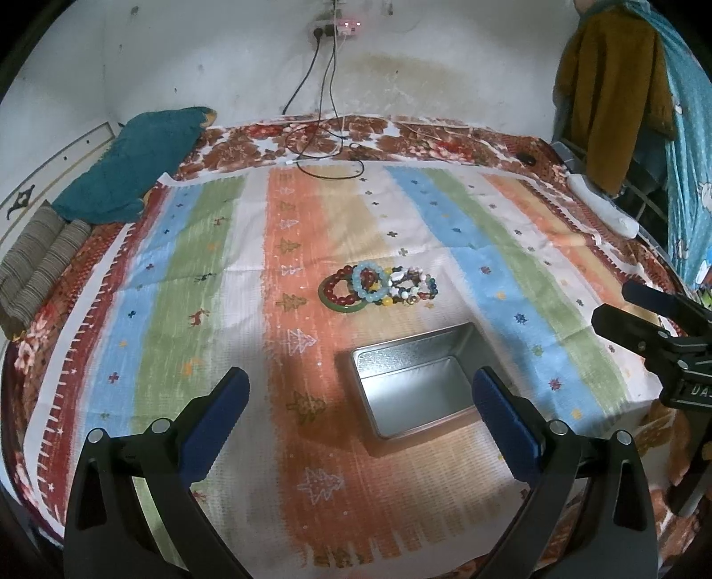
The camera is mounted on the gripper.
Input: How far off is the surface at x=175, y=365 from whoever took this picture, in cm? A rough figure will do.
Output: Estimated at 27 cm.
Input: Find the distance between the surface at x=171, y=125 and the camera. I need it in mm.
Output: Maybe 628 mm.
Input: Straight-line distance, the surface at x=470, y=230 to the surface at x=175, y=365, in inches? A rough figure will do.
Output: Roughly 22 in in a straight line.
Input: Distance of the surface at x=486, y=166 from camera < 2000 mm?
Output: yep
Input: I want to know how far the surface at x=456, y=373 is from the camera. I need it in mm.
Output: Approximately 301 mm.
